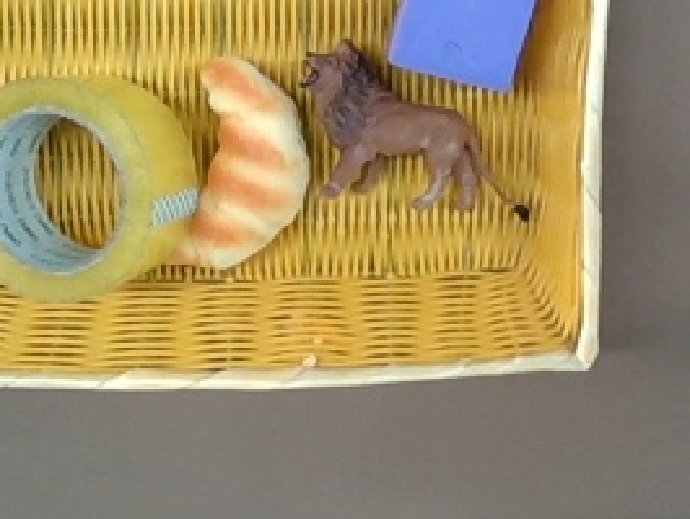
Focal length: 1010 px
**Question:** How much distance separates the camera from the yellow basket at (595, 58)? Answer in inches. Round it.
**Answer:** Maybe 18in.

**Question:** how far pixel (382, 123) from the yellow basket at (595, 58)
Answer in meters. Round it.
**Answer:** Approximately 0.11m.

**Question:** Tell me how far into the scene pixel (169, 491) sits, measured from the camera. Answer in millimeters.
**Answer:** Close to 616mm.

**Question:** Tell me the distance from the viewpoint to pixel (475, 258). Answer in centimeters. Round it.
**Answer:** It's roughly 56cm from the lens.

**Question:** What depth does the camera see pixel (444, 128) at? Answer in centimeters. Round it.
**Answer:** About 52cm from the camera.

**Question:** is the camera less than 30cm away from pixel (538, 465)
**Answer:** no

